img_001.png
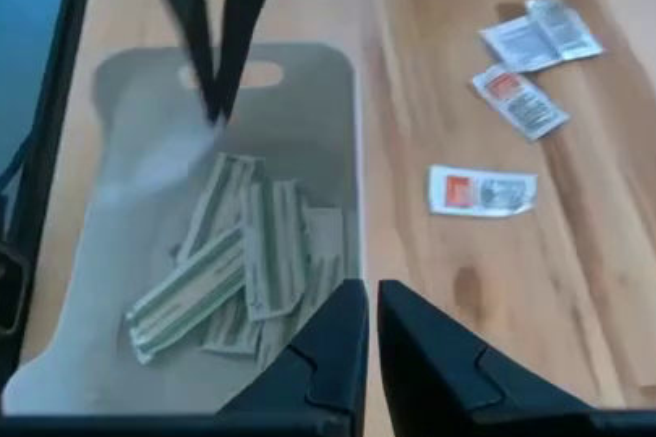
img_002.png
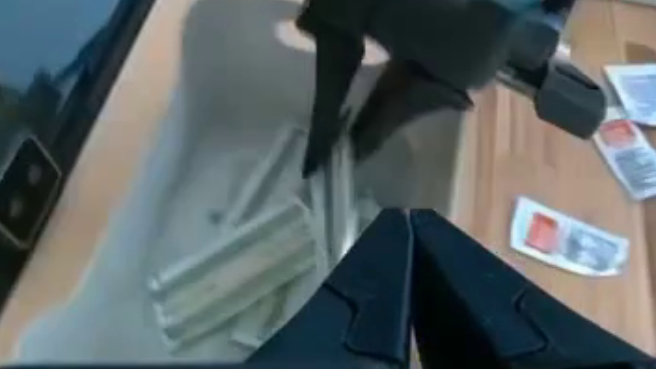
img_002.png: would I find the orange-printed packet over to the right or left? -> right
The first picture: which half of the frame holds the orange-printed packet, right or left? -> right
